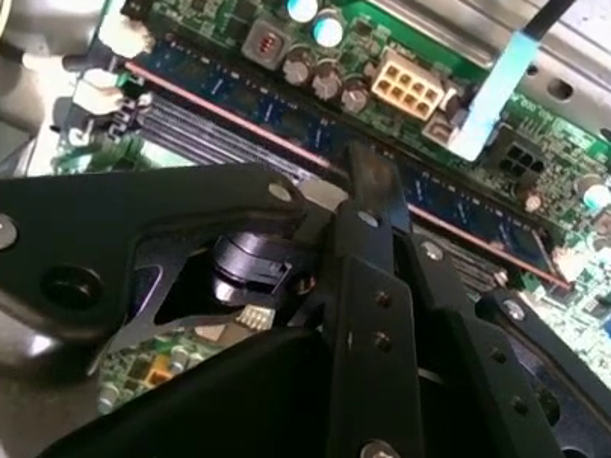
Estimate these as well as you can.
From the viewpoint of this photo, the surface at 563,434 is 3.9 in away.
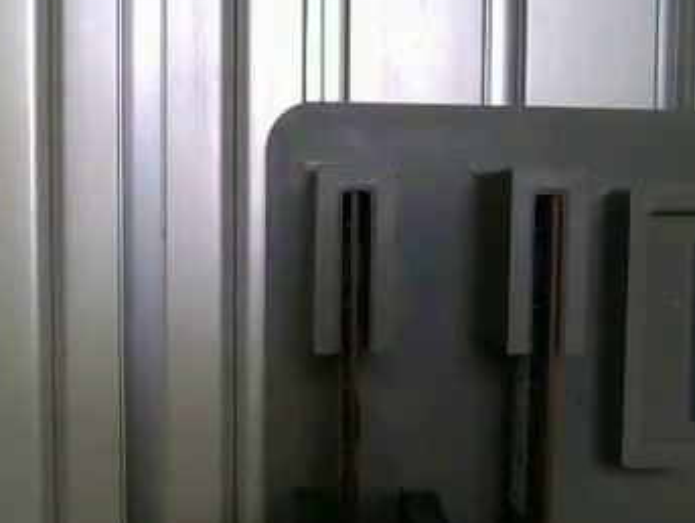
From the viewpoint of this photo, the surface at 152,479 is 6.9 in away.
